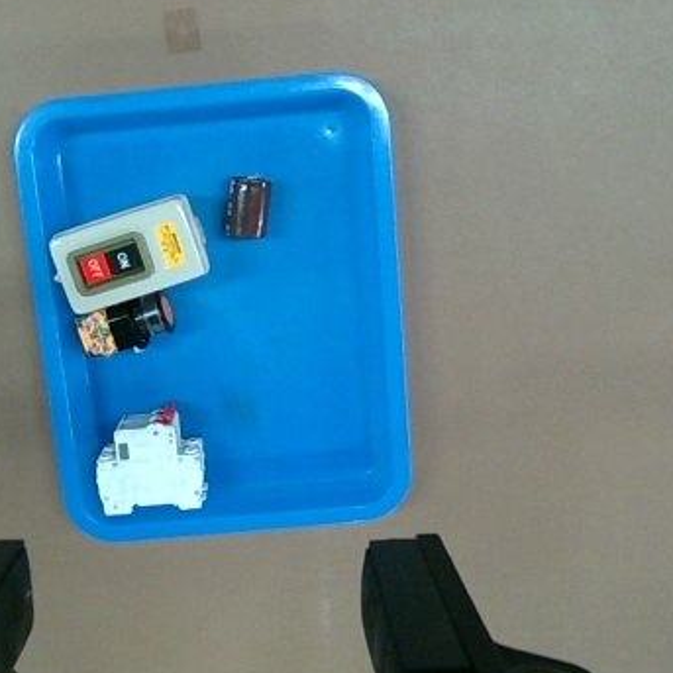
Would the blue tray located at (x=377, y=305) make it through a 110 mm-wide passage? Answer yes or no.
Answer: no
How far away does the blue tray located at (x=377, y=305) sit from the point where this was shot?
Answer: 0.558 m
